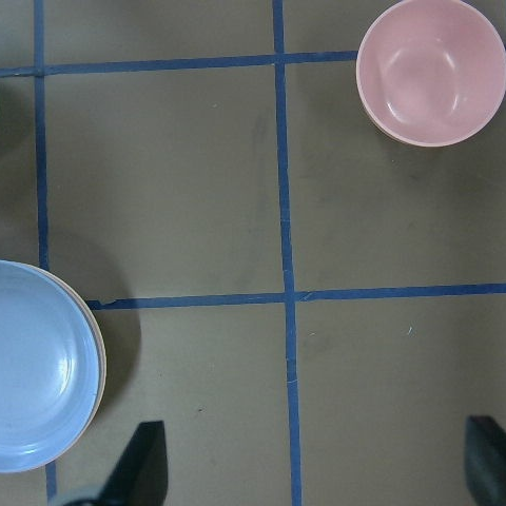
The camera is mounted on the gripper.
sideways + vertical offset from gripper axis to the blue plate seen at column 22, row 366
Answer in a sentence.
The sideways and vertical offset from the gripper's axis to the blue plate seen at column 22, row 366 is 26.7 cm left and 8.5 cm down.
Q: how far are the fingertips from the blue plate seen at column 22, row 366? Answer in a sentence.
The gap from the gripper tips to the blue plate seen at column 22, row 366 is around 42.6 cm.
